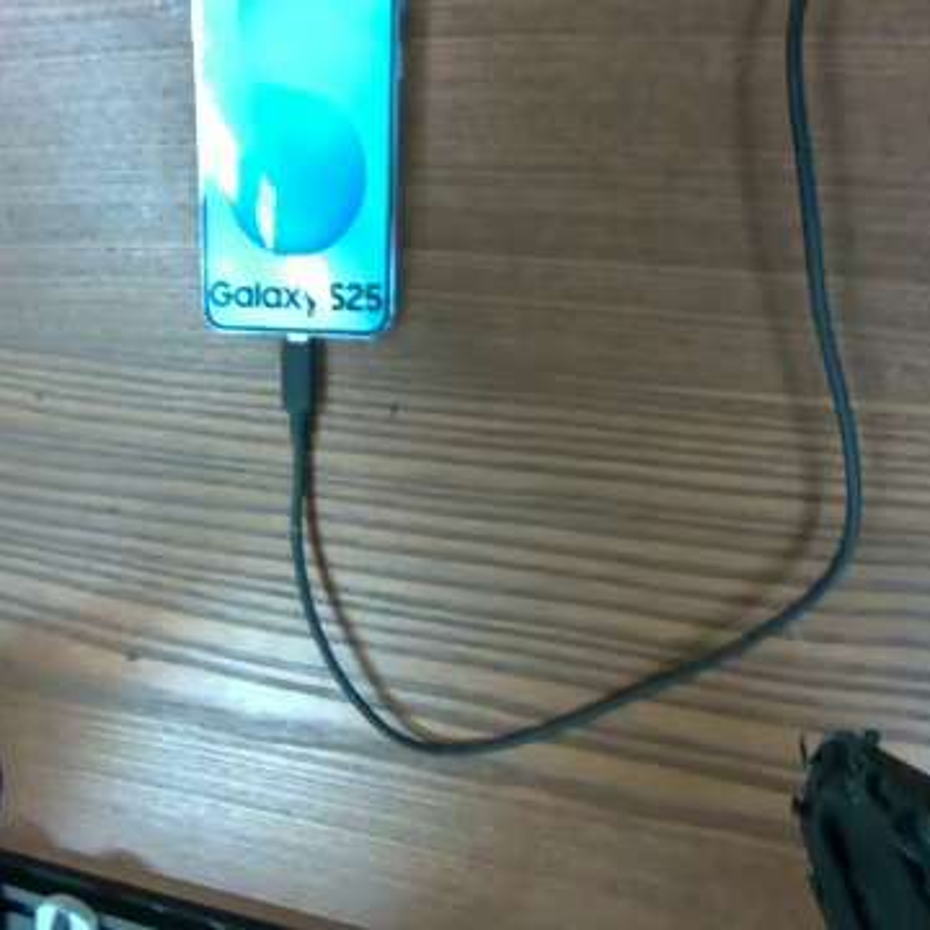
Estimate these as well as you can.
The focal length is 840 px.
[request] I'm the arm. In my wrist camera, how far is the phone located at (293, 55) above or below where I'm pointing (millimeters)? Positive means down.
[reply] -79
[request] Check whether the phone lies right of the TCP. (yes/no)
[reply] No.
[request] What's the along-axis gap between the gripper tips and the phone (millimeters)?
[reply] 223
